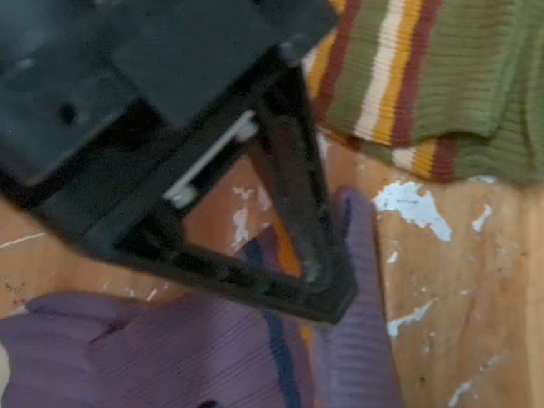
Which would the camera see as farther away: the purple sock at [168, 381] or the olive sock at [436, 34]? the purple sock
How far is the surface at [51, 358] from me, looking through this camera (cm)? around 33.2 centimeters
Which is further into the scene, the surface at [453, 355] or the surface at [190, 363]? the surface at [190, 363]
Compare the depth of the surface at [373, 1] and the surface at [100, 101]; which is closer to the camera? the surface at [100, 101]
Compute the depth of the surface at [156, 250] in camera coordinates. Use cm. around 12.2 centimeters
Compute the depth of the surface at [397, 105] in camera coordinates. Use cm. around 19.0 centimeters
